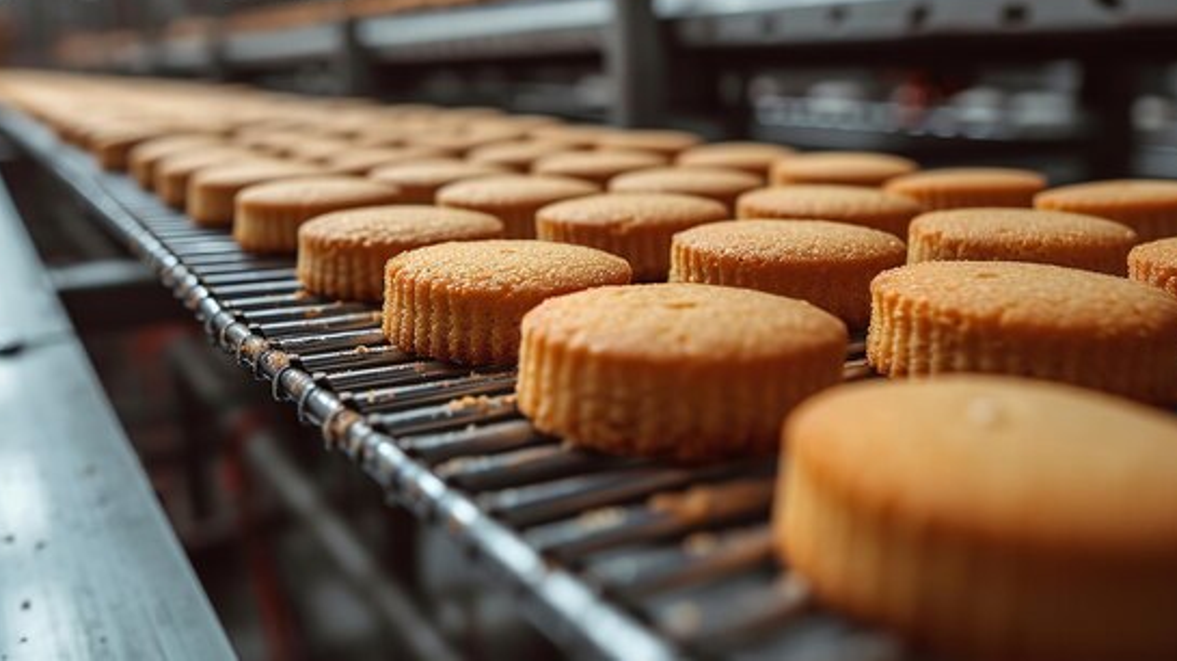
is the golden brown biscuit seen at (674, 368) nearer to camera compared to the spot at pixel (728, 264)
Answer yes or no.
Yes.
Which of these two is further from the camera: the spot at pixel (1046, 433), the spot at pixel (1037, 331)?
The spot at pixel (1037, 331).
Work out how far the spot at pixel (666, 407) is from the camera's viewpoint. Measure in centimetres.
30 centimetres.
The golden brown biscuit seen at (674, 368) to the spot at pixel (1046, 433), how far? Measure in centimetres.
7 centimetres.
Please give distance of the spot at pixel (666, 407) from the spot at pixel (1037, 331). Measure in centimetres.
8 centimetres.
